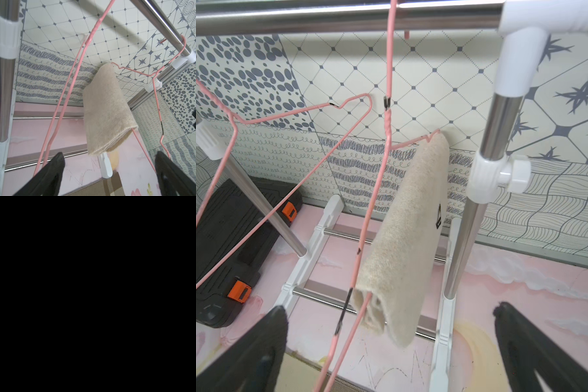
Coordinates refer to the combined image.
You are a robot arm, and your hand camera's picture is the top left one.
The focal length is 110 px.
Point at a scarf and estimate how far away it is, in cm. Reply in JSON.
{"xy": [106, 110], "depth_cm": 37.3}
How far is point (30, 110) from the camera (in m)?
0.473
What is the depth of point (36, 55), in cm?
37.2
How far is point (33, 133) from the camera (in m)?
0.432
